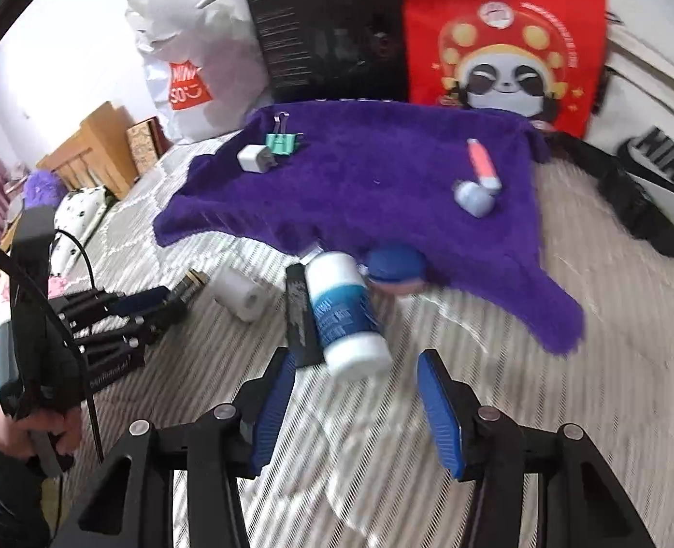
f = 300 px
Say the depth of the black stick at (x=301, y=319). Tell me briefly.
Somewhere near 194 mm.
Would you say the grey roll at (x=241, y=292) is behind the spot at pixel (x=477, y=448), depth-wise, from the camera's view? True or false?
True.
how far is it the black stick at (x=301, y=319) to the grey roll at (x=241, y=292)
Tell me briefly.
Straight line: 46 mm.
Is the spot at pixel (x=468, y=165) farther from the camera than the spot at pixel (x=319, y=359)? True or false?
True.
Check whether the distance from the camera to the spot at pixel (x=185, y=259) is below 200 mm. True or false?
False.
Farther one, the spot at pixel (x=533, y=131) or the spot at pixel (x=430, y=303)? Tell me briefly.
The spot at pixel (x=533, y=131), by depth.
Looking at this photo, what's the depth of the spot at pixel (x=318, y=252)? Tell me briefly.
225 mm or so.
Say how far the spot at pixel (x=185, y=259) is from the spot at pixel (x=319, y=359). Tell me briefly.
Around 182 mm, point to point.
